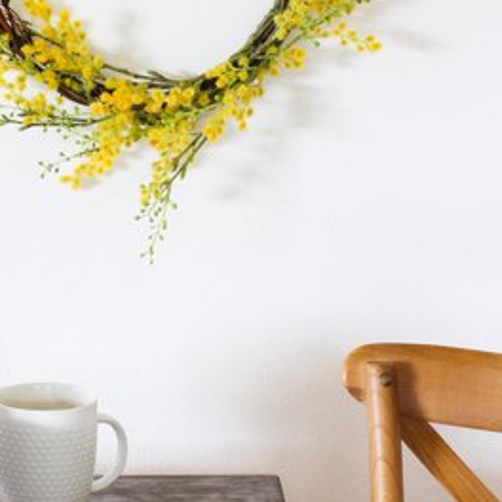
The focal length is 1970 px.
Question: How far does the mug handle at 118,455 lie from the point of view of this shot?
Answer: about 1.63 m

